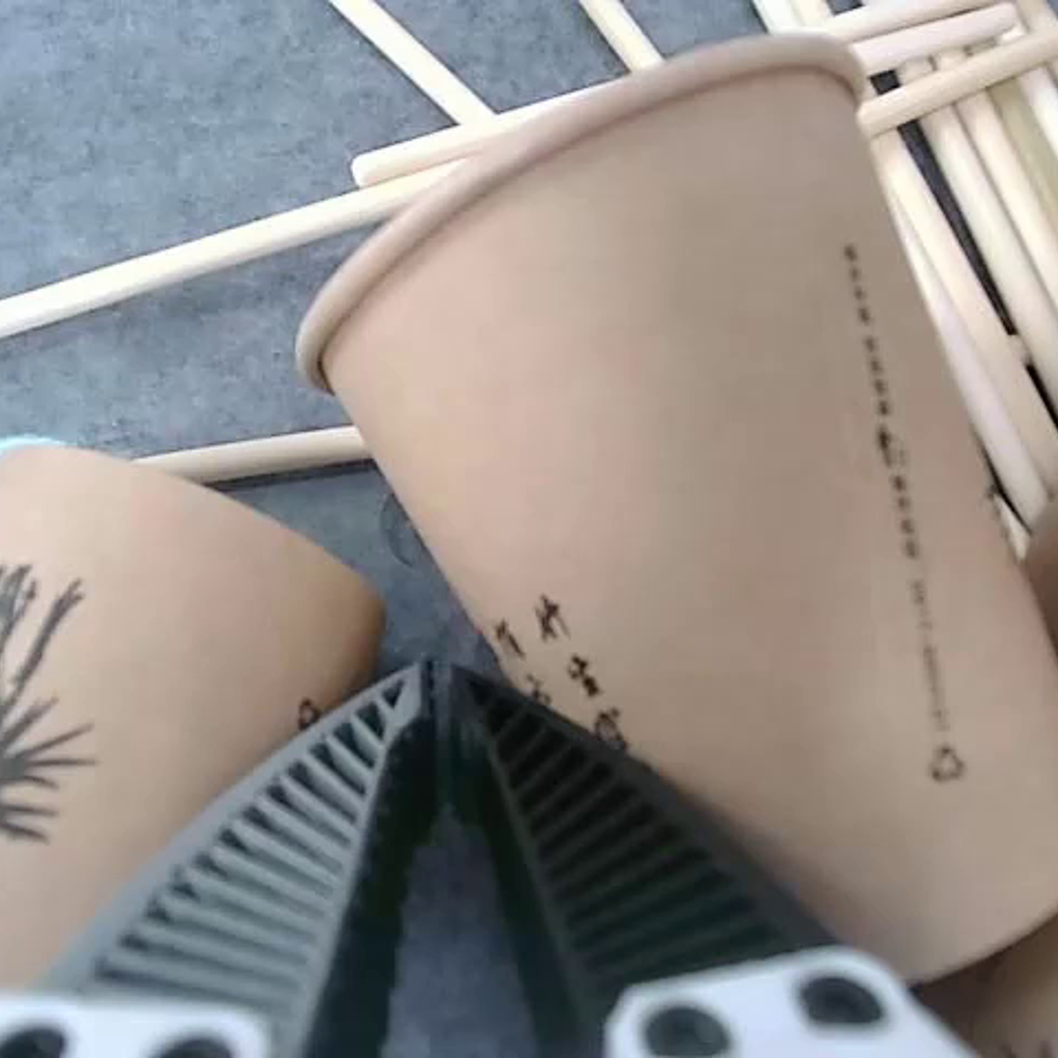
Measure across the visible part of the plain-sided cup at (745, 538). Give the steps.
Real size ≈ 5.9 cm
Edge pixels: (482, 629), (984, 456)
Size in pixels = √((984 − 482)² + (629 − 456)²) = 531 px
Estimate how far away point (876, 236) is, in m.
0.104
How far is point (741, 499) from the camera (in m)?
0.096
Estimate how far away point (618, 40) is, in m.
0.182
